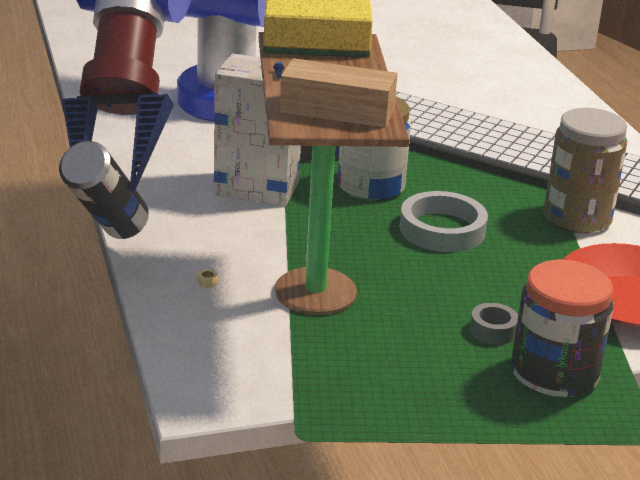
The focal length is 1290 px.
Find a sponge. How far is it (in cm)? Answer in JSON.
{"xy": [318, 27], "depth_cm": 126.7}
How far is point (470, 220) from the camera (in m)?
1.496
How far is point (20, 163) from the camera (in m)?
3.328
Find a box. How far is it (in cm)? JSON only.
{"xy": [247, 138], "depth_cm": 147.8}
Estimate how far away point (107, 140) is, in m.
1.637
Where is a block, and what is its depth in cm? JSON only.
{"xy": [338, 92], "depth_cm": 114.2}
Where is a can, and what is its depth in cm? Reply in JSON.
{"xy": [103, 189], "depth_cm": 128.3}
